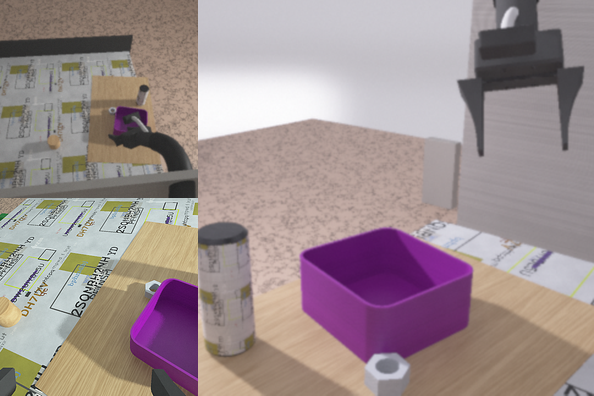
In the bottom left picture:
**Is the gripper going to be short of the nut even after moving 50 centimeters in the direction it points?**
No.

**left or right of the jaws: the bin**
Right, as far as I can tell.

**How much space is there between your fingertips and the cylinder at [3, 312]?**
It measures 31.1 centimeters.

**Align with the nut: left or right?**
I'm going with right.

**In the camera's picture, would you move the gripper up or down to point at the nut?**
Shift up, then it points at the nut.

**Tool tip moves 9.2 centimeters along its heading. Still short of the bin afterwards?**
Yes.

